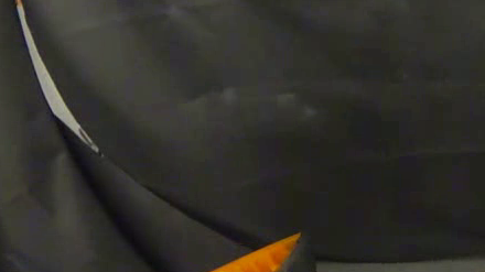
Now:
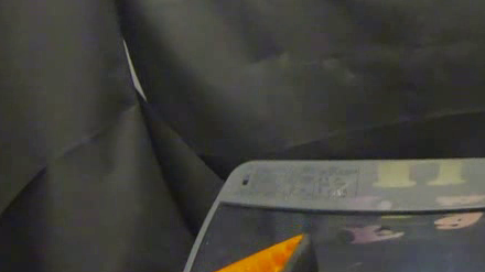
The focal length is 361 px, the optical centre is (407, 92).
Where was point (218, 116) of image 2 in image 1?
[159, 154]
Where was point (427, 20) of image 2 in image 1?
[409, 53]
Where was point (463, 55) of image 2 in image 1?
[449, 95]
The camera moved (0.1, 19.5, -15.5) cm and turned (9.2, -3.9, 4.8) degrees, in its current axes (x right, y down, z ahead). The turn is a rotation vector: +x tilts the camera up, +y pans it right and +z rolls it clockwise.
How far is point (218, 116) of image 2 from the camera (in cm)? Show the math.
Match in image 1: (159, 154)
Lens distortion: too large to triangulate
Estimated depth ~ 69.1 cm
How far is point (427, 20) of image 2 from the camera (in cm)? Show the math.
Match in image 1: (409, 53)
Lens distortion: too large to triangulate
Estimated depth ~ 74.5 cm
